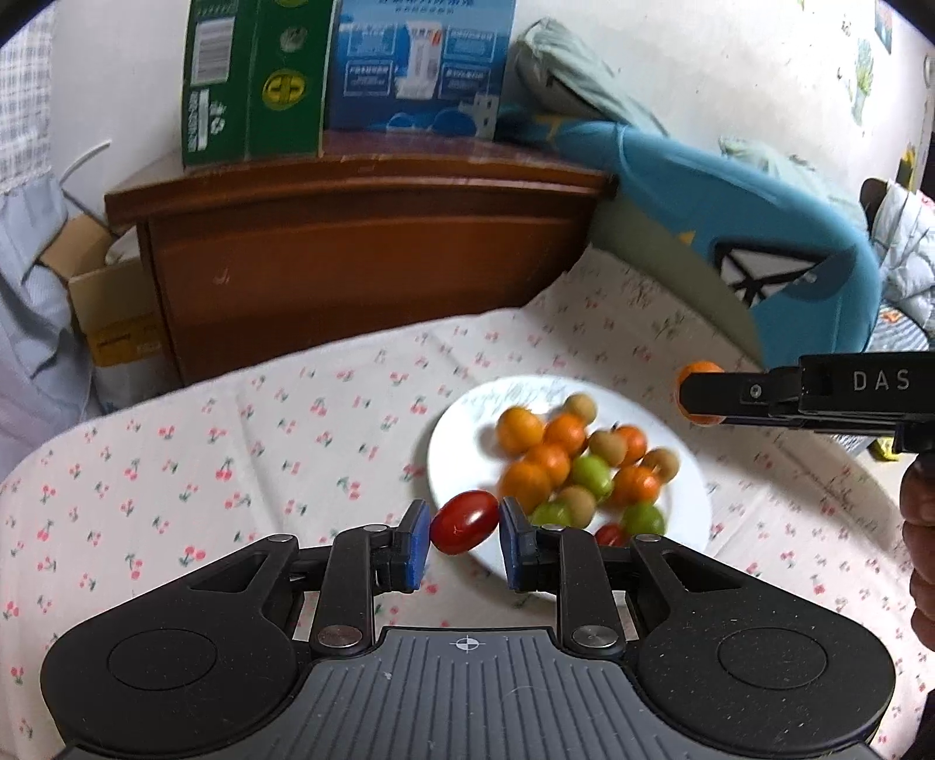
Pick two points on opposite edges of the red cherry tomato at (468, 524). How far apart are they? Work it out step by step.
Real span ≈ 1.8 cm
Endpoints: (447, 502), (483, 540)
Span in the image = √((483 − 447)² + (540 − 502)²) = 52 px
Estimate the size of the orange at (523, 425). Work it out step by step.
Real span ≈ 3.2 cm
Endpoints: (498, 441), (538, 417)
Span in the image = √((538 − 498)² + (441 − 417)²) = 47 px
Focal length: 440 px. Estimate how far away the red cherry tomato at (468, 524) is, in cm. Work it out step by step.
Distance = focal length × real span / span in the image = 440 × 1.8 / 52 = 15.2 cm
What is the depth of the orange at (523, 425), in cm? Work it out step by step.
Distance = focal length × real span / span in the image = 440 × 3.2 / 47 = 30.0 cm
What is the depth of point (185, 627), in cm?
5.5
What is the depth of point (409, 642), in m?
0.060
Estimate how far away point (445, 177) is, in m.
0.346
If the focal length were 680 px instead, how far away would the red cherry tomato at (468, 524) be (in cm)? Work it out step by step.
Distance = focal length × real span / span in the image = 680 × 1.8 / 52 = 23.5 cm
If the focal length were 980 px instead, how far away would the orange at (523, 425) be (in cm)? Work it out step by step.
Distance = focal length × real span / span in the image = 980 × 3.2 / 47 = 66.7 cm
